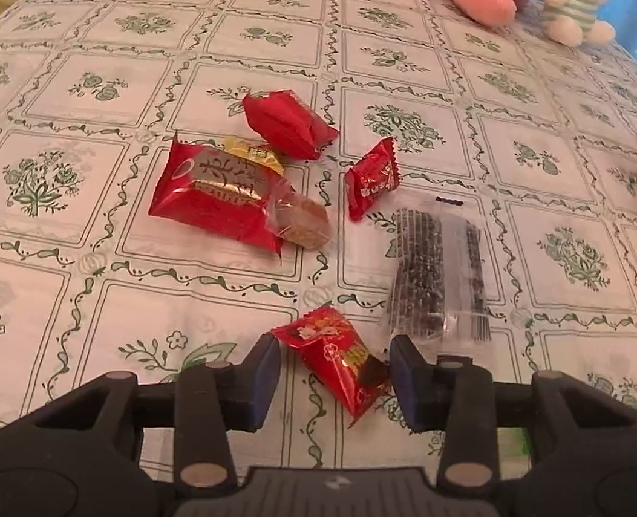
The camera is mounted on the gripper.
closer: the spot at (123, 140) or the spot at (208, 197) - the spot at (208, 197)
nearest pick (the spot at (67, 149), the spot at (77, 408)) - the spot at (77, 408)
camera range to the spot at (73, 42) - 28.1 cm
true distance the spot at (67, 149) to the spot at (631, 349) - 33.4 cm
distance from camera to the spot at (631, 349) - 20.5 cm
